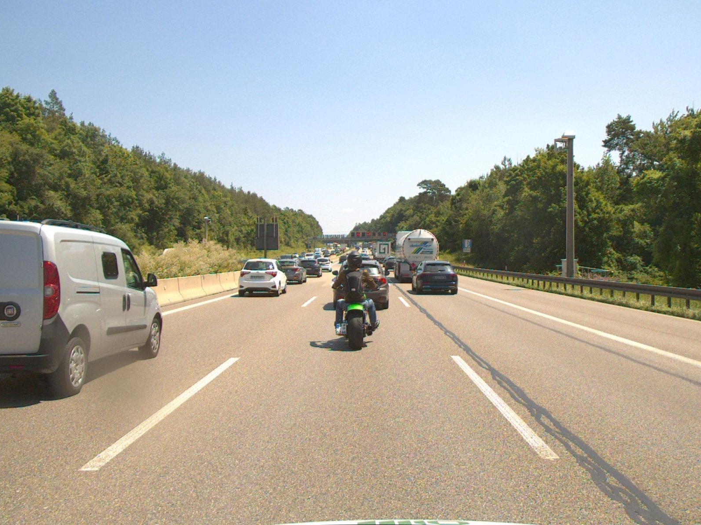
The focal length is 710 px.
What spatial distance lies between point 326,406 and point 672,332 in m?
10.6

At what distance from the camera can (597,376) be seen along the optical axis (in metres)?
9.33

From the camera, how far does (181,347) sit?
1246 cm

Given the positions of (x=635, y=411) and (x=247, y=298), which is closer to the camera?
(x=635, y=411)

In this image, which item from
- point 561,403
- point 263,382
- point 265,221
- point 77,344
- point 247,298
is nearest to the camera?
point 561,403

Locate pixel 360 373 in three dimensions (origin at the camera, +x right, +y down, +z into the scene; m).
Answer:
(0.14, 1.43, 9.57)

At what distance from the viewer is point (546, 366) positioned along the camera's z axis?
10330 millimetres

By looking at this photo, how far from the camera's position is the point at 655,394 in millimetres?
8122

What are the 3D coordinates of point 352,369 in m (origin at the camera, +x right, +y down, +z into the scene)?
(0.03, 1.43, 9.90)

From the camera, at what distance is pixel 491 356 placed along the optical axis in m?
11.2

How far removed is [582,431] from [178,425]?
370cm

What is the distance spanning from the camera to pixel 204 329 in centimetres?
1557

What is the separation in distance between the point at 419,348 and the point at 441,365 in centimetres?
191

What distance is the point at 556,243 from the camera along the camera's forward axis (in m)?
69.2

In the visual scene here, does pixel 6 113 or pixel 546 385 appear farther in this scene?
pixel 6 113

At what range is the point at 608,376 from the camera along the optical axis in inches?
366

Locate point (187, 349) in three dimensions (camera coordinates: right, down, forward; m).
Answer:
(-2.76, 1.41, 12.09)

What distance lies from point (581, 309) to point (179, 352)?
566 inches

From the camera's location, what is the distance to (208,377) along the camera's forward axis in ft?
30.1

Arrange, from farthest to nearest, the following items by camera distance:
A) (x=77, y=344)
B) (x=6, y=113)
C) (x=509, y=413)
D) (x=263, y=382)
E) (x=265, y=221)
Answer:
(x=6, y=113) > (x=265, y=221) > (x=263, y=382) > (x=77, y=344) > (x=509, y=413)

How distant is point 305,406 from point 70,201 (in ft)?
262

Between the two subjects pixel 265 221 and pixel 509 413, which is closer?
pixel 509 413

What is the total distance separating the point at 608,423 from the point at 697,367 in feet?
14.5
